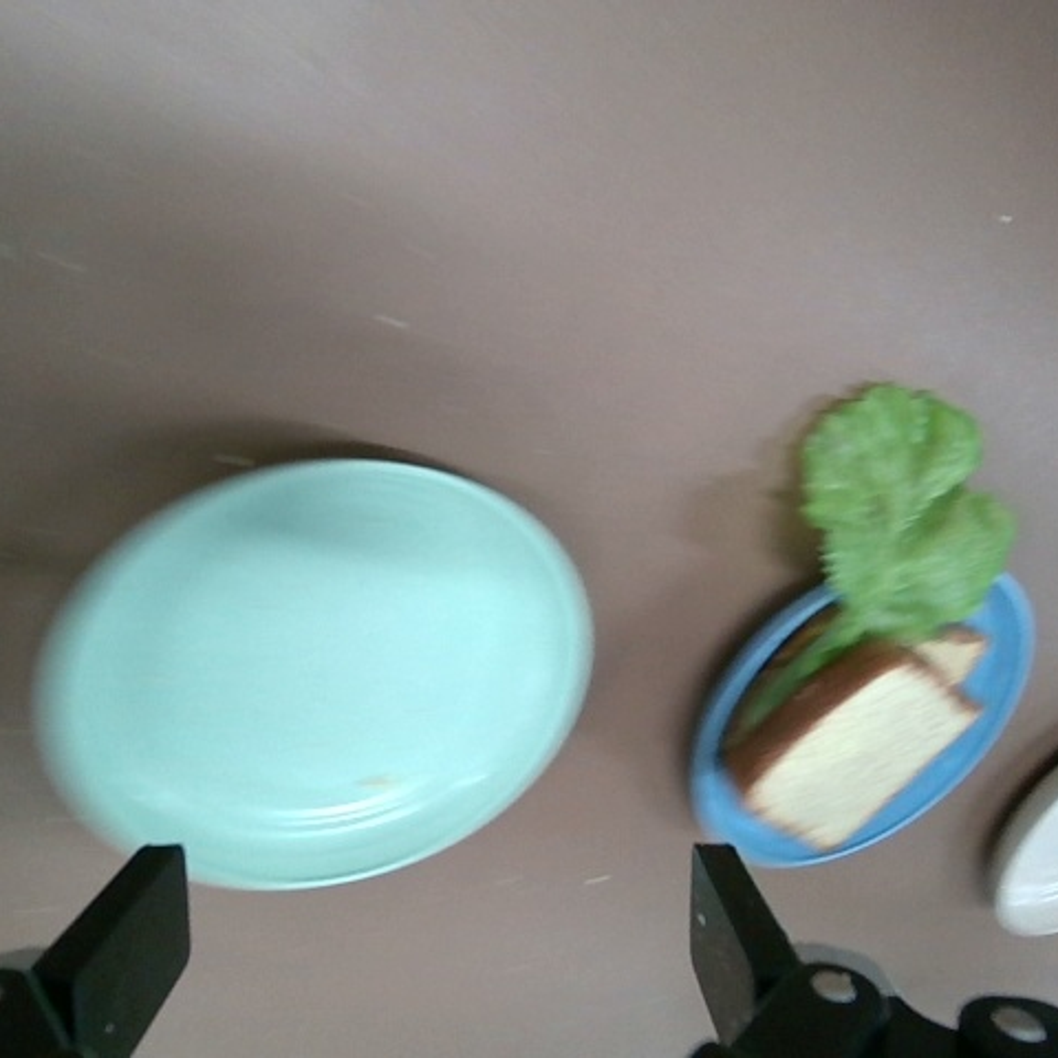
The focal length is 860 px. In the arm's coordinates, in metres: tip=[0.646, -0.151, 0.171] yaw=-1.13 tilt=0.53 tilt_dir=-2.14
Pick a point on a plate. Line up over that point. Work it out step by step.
Plate: pixel (320, 666)
Where the gripper would land: (320, 489)
Gap right in the image ≈ -0.010 m
Gap up in the image ≈ -0.079 m
Image right, in the arm's axes = (cos(yaw), sin(yaw)) = (cos(-1.13), sin(-1.13)) = (0.427, -0.904)
Image up, in the arm's axes = (-sin(yaw), cos(yaw)) = (0.904, 0.427)
Move = gap right · image right + gap up · image up = -0.010 · (0.427, -0.904) + (-0.079) · (0.904, 0.427) = (-0.076, -0.025) m
New position = tip + move = (0.646, -0.151) + (-0.076, -0.025) = (0.570, -0.176) m
Distance to move = √((-0.076)² + (-0.025)²) = 0.080 m
Lined up already (within 0.02 m)? 0.080 ≥ 0.02, so no
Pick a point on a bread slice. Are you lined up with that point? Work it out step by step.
Bread slice: pixel (878, 715)
Where the gripper would land: (320, 489)
Gap right in the image ≈ 0.240 m
Gap up in the image ≈ -0.147 m
Image right, in the arm's axes = (cos(yaw), sin(yaw)) = (cos(-1.13), sin(-1.13)) = (0.427, -0.904)
Image up, in the arm's axes = (-sin(yaw), cos(yaw)) = (0.904, 0.427)
Move = gap right · image right + gap up · image up = 0.240 · (0.427, -0.904) + (-0.147) · (0.904, 0.427) = (-0.030, -0.280) m
New position = tip + move = (0.646, -0.151) + (-0.030, -0.280) = (0.616, -0.431) m
Distance to move = √((-0.030)² + (-0.280)²) = 0.282 m
Lined up (within 0.02 m)? 0.282 ≥ 0.02, so no
